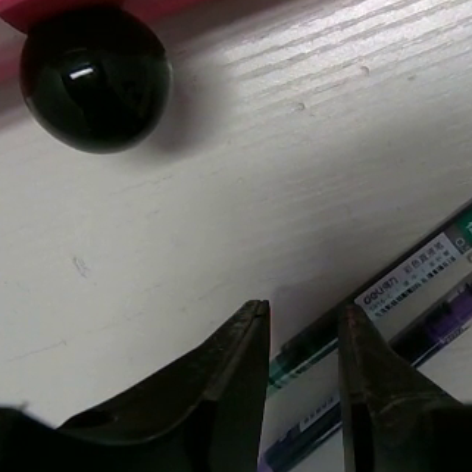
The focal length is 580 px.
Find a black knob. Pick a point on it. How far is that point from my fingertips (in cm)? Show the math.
Where the fingertips would meet: at (302, 316), depth ≈ 14.9 cm
Black knob: at (93, 65), depth ≈ 11.3 cm
Ahead = object depth − fingertip depth = 11.3 − 14.9 = -3.6 cm
Right of the fingertips ≈ -4.0 cm
Down from the fingertips ≈ -5.3 cm
Straight-line distance = √(ahead² + right² + down²) = √((-3.6)² + (-4.0)² + (-5.3)²) = 7.6 cm
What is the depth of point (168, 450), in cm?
6.3
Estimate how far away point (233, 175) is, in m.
0.16
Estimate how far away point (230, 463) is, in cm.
9.9
